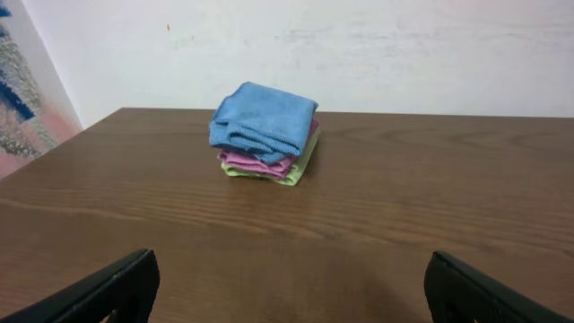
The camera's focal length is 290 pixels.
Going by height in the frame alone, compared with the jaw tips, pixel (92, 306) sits lower.
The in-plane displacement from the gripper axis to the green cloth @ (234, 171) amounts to 8cm left and 13cm down.
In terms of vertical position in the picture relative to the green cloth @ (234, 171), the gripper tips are further down.
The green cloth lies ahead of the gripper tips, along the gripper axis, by 30cm.
